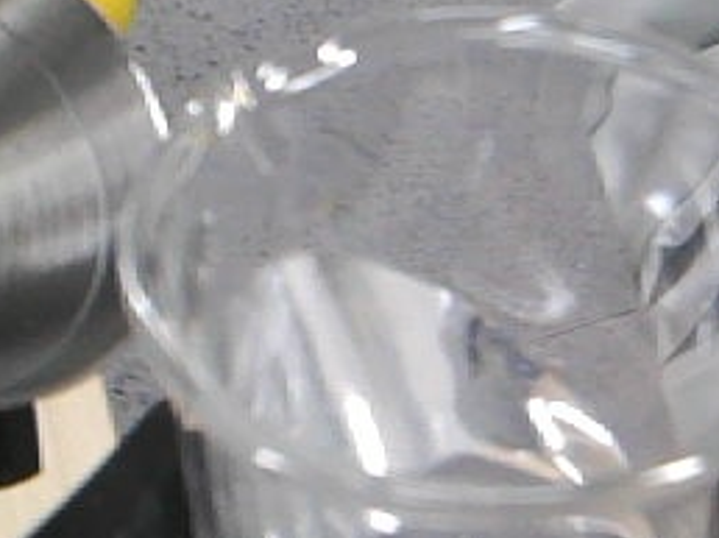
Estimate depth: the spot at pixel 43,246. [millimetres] 133 millimetres
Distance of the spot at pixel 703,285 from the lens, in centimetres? 10.5 centimetres
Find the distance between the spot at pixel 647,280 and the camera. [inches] 4.2 inches
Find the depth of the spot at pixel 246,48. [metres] 0.440 metres
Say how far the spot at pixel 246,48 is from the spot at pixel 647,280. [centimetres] 34.6 centimetres
